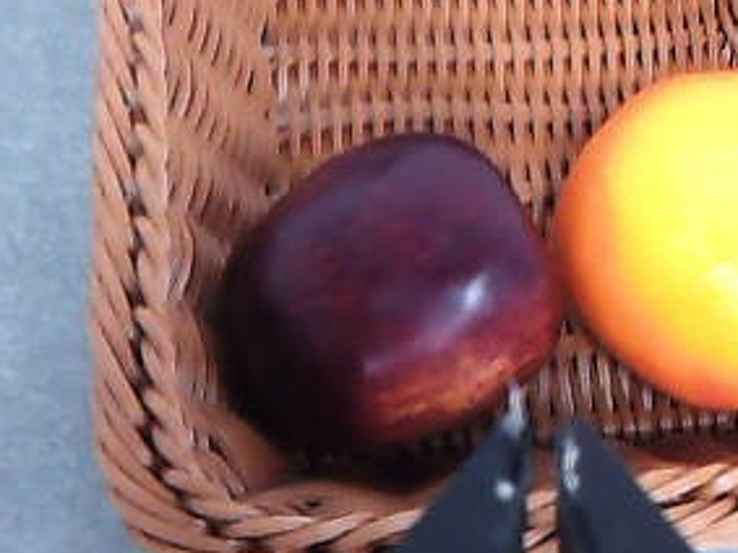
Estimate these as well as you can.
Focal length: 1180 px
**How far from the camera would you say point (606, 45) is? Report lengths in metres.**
about 0.322 metres

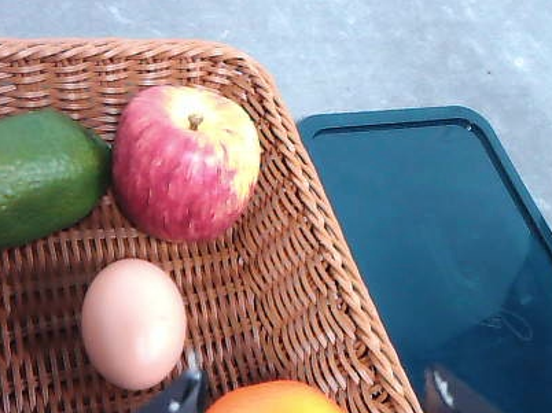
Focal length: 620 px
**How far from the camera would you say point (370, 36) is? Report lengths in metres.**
about 0.505 metres

